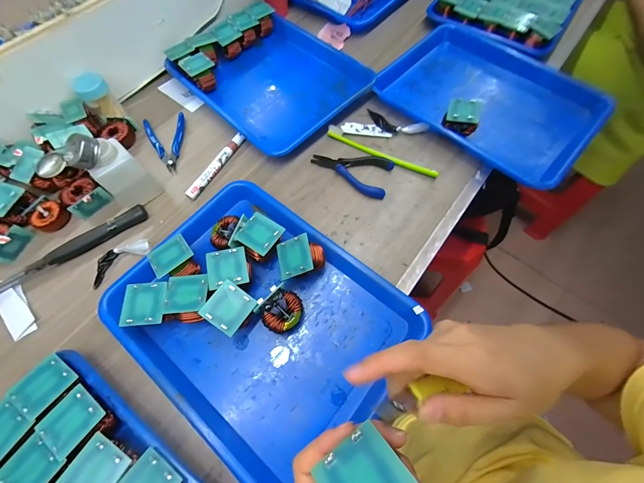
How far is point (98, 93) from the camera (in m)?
0.449
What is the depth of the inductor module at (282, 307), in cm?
33.5
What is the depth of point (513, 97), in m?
0.463
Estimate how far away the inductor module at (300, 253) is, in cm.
35.4
